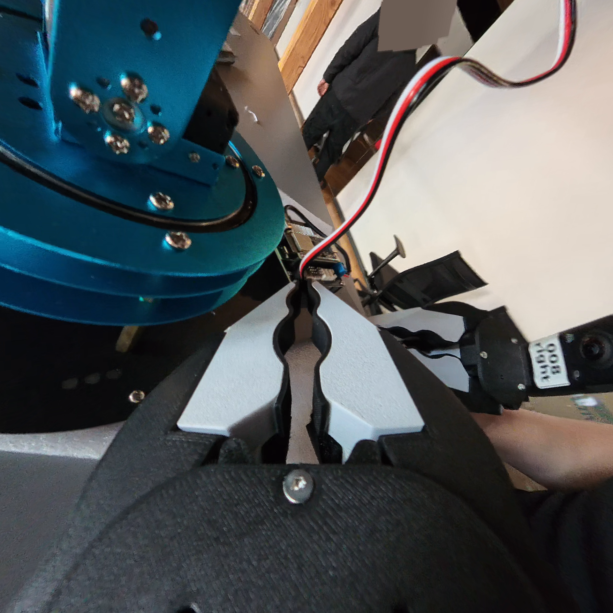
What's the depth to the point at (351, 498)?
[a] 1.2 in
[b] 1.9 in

b

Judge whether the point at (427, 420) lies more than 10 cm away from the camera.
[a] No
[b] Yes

a

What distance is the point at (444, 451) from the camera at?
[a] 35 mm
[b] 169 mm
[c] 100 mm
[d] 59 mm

d

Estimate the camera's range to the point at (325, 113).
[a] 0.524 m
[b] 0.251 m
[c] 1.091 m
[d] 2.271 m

d

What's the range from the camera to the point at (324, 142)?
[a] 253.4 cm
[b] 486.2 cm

a

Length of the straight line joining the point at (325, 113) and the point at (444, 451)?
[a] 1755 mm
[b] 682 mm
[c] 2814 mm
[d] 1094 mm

c

